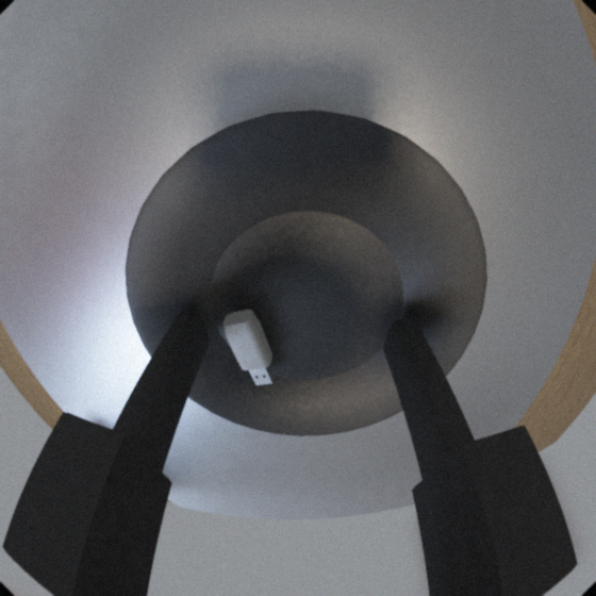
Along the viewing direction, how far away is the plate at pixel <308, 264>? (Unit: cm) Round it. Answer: 10cm
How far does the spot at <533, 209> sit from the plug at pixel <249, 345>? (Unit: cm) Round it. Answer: 15cm
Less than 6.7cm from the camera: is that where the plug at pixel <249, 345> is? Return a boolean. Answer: False
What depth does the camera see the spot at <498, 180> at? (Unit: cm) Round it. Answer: 8cm
